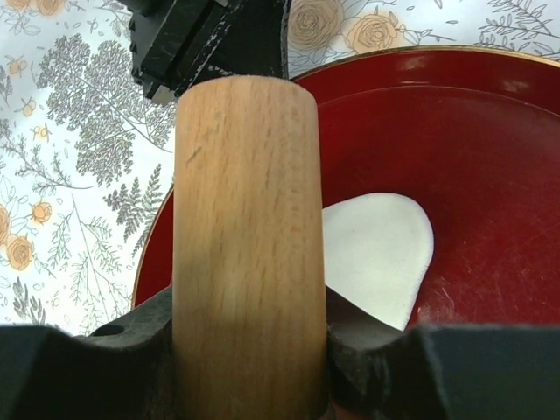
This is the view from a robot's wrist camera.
Query: If the dough and the smooth wooden rolling pin were swept leftward together in the camera's view, which of the smooth wooden rolling pin or the dough would be at the back, liable to be bumped from behind?
Result: The dough
Query: Told to pick the object farther left in the photo, which should the robot choose: the smooth wooden rolling pin or the dough?
Result: The smooth wooden rolling pin
Query: Leaving out the nearer of the smooth wooden rolling pin and the dough to the camera, is the smooth wooden rolling pin the one left?
Result: No
